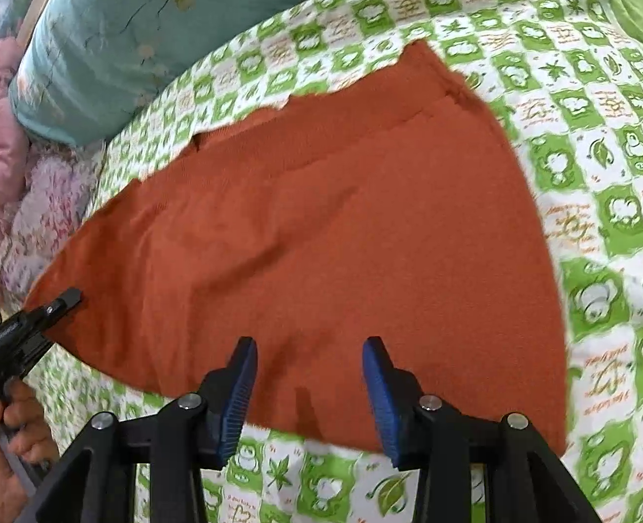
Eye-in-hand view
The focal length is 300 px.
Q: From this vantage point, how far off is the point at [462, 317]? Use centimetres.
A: 14.5 cm.
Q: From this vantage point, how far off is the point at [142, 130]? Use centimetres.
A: 42.1 cm.
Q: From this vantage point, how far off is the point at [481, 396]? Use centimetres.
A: 12.5 cm.
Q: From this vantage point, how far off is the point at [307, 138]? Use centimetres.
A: 24.9 cm.
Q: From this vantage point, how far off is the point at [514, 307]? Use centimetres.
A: 13.2 cm.
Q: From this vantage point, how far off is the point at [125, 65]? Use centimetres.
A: 33.7 cm.
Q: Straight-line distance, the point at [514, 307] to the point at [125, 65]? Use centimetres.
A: ~57.2 cm
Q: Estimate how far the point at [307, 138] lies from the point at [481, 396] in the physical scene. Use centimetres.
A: Estimated: 23.0 cm.
